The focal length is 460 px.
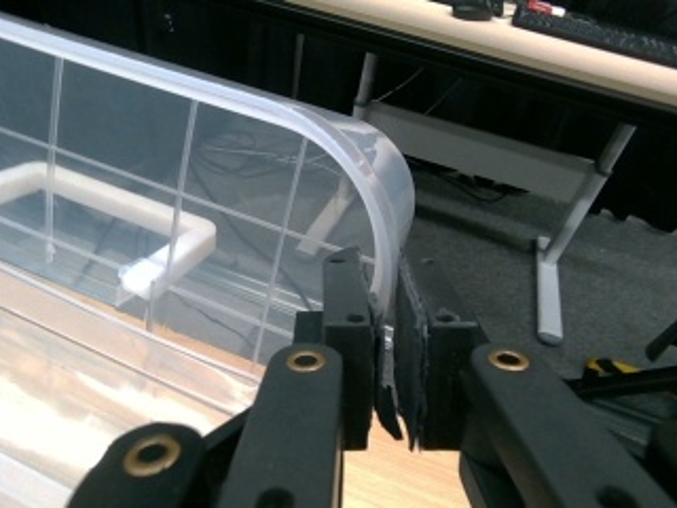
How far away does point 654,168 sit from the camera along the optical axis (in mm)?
1748

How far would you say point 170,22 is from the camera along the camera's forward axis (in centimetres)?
147.2

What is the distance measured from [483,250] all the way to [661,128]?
890 millimetres

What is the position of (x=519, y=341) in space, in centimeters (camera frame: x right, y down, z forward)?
(53.2, 25.9, 135.0)

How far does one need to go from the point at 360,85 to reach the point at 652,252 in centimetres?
132.0

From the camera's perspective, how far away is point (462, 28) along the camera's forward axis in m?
0.951

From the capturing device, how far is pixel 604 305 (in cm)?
151.7

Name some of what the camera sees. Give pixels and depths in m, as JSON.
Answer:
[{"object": "keyboard", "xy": [612, 37], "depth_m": 1.062}]

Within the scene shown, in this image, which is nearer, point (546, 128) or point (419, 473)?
point (419, 473)

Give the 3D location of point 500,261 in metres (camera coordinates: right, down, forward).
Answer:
(0.567, 0.026, 1.610)

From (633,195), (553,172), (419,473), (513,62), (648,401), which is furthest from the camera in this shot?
(633,195)

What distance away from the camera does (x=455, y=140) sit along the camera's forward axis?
147.9cm

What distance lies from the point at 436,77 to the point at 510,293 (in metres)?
0.789

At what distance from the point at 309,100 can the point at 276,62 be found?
200mm

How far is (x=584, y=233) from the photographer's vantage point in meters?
1.813

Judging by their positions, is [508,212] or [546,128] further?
[508,212]

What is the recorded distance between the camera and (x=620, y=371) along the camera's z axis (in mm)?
1296

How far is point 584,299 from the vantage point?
5.006 ft
